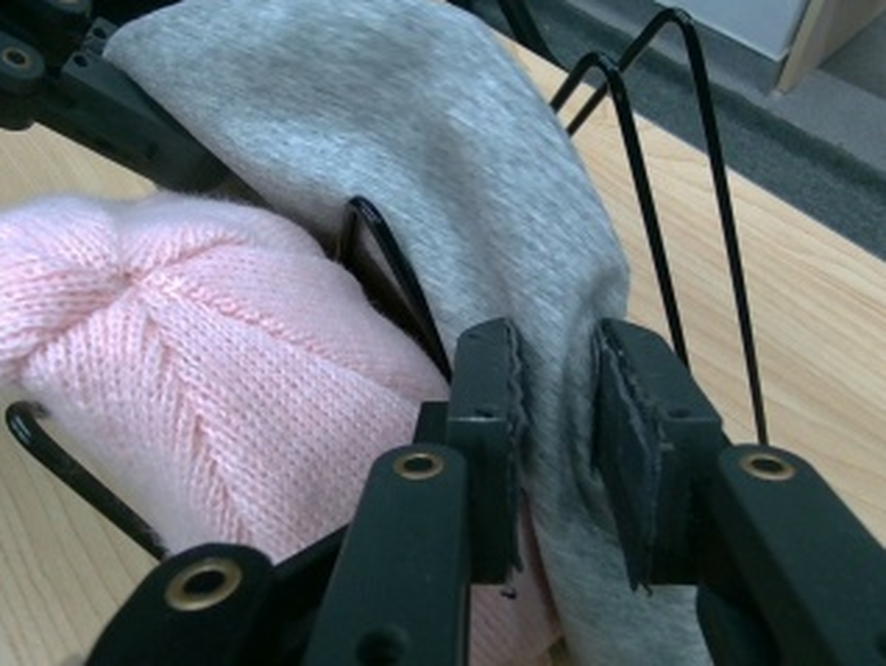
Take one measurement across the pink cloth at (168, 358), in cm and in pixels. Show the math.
Actual span ≈ 4.4 cm
Edges: (84, 449), (294, 226)
Span in pixels = sqrt((294 - 84)^2 + (449 - 226)^2) = 306 px
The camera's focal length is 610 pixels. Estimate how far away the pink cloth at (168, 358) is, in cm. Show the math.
Distance from the camera = focal length * actual span / span in pixels = 610 * 4.4 / 306 = 8.8 cm
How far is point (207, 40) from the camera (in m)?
0.111
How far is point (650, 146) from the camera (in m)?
0.375
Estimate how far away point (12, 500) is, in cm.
26.6
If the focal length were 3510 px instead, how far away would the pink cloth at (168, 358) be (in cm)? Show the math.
Distance from the camera = focal length * actual span / span in pixels = 3510 * 4.4 / 306 = 50.5 cm
